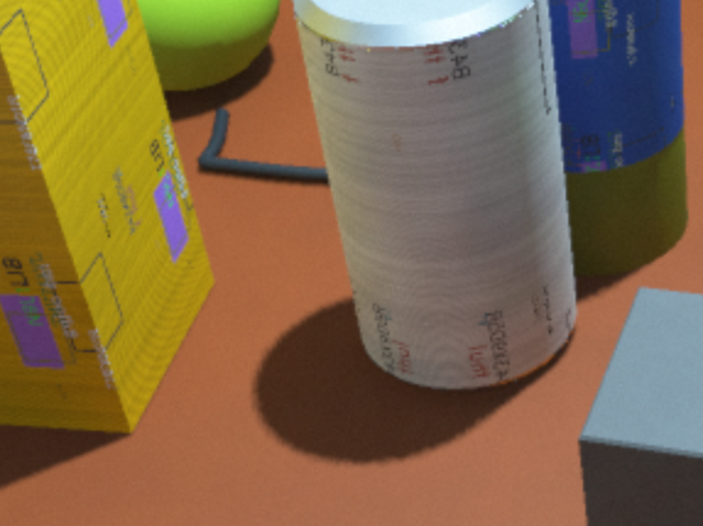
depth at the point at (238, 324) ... 499 mm
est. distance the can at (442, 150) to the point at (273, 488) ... 108 mm
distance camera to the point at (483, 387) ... 450 mm
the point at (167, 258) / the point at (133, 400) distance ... 46 mm
